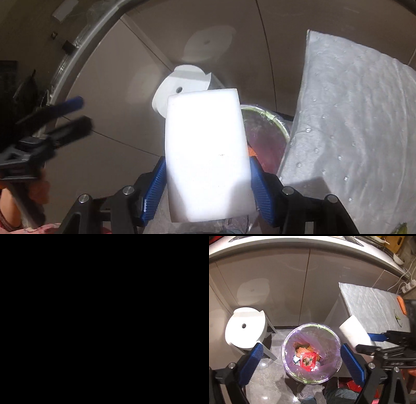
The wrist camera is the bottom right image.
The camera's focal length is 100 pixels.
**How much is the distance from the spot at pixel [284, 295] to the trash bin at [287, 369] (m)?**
0.40

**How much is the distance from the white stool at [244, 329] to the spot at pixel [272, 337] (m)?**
0.46

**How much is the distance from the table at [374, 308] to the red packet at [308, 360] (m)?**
0.43

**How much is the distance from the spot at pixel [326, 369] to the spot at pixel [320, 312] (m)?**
0.45

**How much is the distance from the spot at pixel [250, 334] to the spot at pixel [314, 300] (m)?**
0.45

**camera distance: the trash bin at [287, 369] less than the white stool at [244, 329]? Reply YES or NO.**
YES

